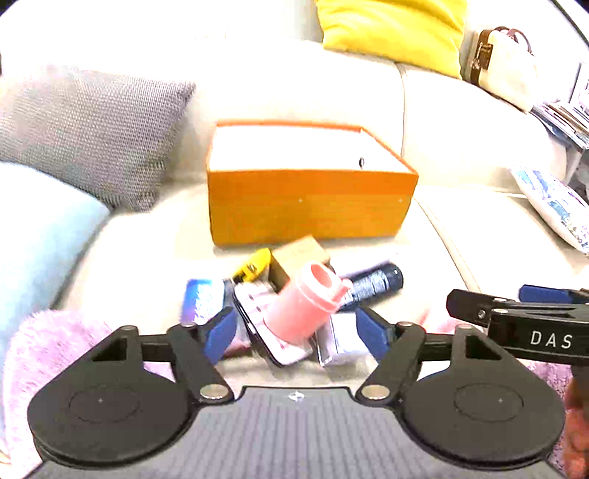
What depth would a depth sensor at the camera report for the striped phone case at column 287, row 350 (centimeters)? 23.6 cm
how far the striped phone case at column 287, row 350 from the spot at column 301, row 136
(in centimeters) 35.0 cm
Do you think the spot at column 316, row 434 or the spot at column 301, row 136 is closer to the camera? the spot at column 316, row 434
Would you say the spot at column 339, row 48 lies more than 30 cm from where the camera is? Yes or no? yes
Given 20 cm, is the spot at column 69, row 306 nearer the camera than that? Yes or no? no
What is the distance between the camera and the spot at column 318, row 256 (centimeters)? 28.1 cm
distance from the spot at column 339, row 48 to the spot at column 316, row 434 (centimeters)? 58.2 cm
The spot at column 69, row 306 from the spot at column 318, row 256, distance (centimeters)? 31.1 cm
